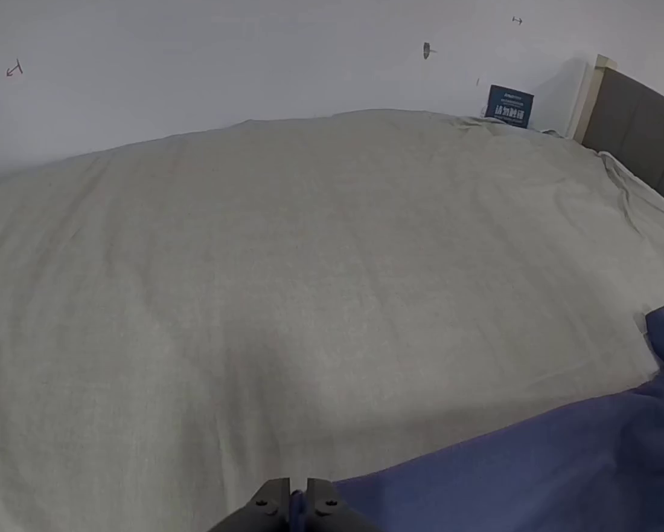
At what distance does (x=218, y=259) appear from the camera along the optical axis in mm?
340

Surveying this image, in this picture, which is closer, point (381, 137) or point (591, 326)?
point (591, 326)

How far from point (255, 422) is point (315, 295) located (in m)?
0.13

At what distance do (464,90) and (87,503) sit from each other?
1098 mm

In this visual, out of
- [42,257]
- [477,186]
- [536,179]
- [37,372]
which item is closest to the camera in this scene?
[37,372]

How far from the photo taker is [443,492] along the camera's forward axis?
15.1 centimetres

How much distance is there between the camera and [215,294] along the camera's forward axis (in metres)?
0.30

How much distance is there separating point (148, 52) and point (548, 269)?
33.33 inches

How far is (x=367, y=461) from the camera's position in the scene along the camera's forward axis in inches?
7.83

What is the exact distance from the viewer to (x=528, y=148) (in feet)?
2.36

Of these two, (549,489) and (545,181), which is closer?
(549,489)

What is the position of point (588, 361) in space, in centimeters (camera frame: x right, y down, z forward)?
(26.4, 8.2, 27.8)

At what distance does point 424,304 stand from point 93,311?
1.035 feet

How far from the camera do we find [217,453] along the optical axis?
0.630 ft

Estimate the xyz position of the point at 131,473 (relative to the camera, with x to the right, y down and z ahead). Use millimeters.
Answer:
(-134, 134, 171)

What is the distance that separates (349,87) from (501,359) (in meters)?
0.74

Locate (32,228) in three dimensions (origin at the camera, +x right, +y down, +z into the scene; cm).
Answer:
(-44.8, -8.2, 39.0)

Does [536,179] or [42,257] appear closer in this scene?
[42,257]

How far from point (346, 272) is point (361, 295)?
33mm

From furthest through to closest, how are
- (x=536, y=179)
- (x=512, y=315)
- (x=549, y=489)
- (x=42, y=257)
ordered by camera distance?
(x=536, y=179), (x=42, y=257), (x=512, y=315), (x=549, y=489)

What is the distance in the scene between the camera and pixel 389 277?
1.099 ft

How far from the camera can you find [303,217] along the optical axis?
40.7cm

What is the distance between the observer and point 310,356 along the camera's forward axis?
0.26 m
